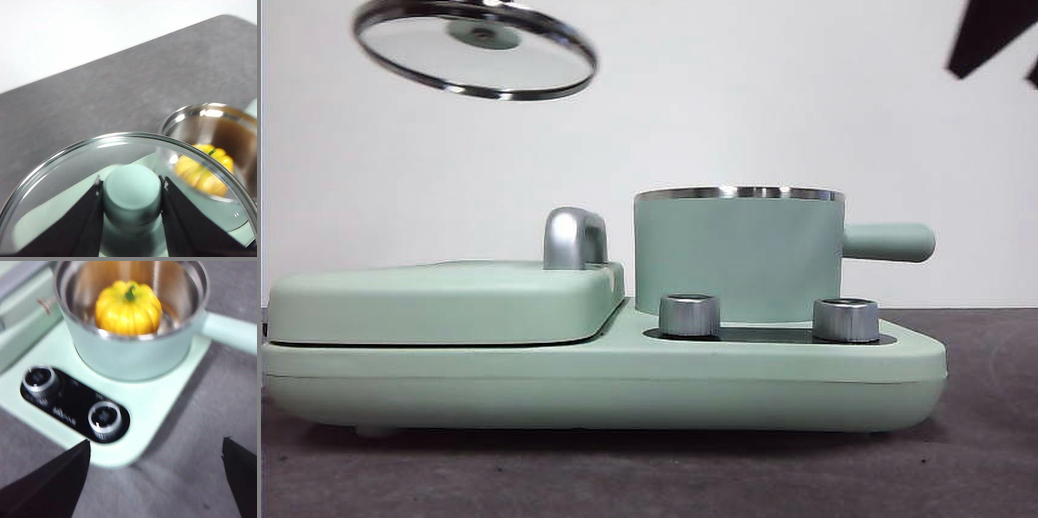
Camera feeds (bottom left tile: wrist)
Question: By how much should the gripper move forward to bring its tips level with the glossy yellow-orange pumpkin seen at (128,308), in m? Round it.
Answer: Close to 0.18m.

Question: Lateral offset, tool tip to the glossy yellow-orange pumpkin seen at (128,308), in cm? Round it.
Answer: 3cm to the left or so.

